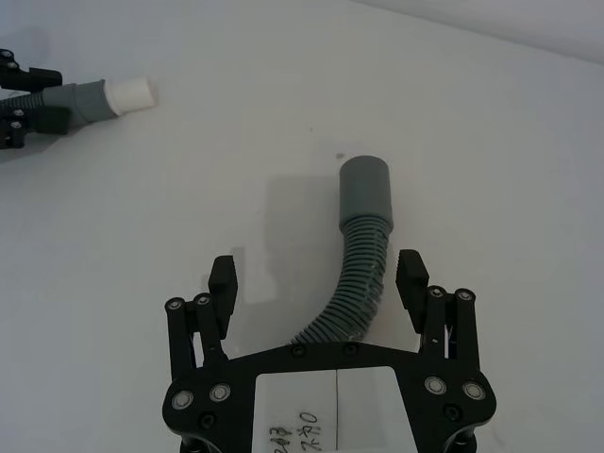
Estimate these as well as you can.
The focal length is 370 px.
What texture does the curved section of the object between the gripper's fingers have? It has a ribbed texture, with closely spaced ridges running around it.
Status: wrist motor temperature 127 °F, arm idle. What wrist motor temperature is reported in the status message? 127 °F
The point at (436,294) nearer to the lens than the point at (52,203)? Yes.
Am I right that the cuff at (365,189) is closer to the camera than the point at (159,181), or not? Yes.
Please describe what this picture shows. A black two-fingered gripper is positioned over a pale surface on which a grey-green flexible hose lies, while another black gripper at the upper left is beside a similar grey piece with a white end.
